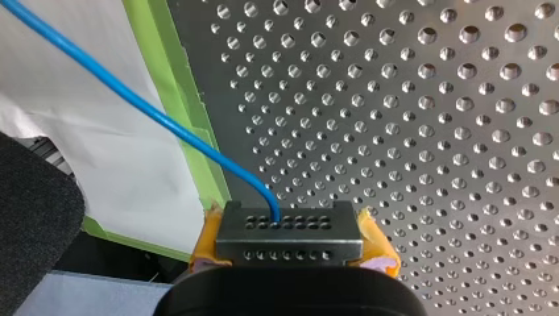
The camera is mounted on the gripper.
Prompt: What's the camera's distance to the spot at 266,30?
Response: 24.3 cm.

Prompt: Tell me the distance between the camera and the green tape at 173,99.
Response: 32.2 cm.

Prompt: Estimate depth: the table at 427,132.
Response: 24.5 cm.

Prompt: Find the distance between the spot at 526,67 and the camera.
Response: 19.5 cm.

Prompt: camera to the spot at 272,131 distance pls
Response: 30.2 cm.

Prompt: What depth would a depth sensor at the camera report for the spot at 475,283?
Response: 31.6 cm.

